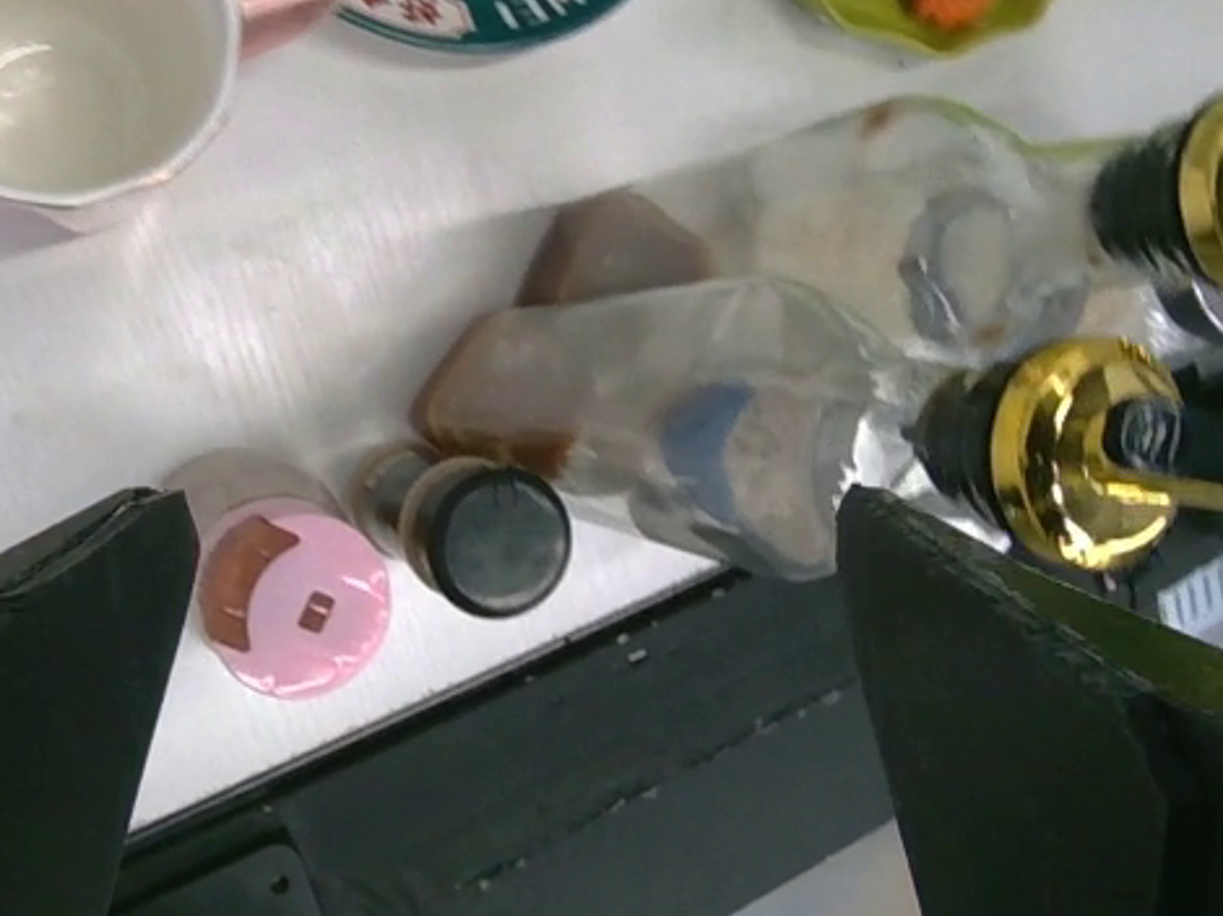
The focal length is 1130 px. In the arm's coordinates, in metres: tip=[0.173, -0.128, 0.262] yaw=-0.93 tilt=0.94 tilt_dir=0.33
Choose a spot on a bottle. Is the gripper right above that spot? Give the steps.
Bottle: pixel (990, 245)
Spot straight below the gripper: (235, 432)
Offset right in the picture ≈ 0.119 m
Offset up in the picture ≈ 0.045 m
Picture right, in the arm's axes = (cos(yaw), sin(yaw)) = (cos(-0.93), sin(-0.93)) = (0.598, -0.802)
Picture up, in the arm's axes = (-sin(yaw), cos(yaw)) = (0.802, 0.598)
Move = offset right × picture right + offset up × picture up = 0.119 × (0.598, -0.802) + 0.045 × (0.802, 0.598) = (0.107, -0.069) m
Goal = tip + move = (0.173, -0.128) + (0.107, -0.069) = (0.280, -0.197) m
Length of the move = √(0.107² + (-0.069)²) = 0.127 m
Lined up (within 0.02 m)? 0.127 ≥ 0.02, so no
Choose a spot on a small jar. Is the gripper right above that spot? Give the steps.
Small jar: pixel (461, 513)
Spot straight below the gripper: (235, 432)
Offset right in the picture ≈ 0.044 m
Offset up in the picture ≈ -0.018 m
Picture right, in the arm's axes = (cos(yaw), sin(yaw)) = (cos(-0.93), sin(-0.93)) = (0.598, -0.802)
Picture up, in the arm's axes = (-sin(yaw), cos(yaw)) = (0.802, 0.598)
Move = offset right × picture right + offset up × picture up = 0.044 × (0.598, -0.802) + (-0.018) × (0.802, 0.598) = (0.012, -0.046) m
Goal = tip + move = (0.173, -0.128) + (0.012, -0.046) = (0.185, -0.174) m
Length of the move = √(0.012² + (-0.046)²) = 0.048 m
Lined up (within 0.02 m)? 0.048 ≥ 0.02, so no
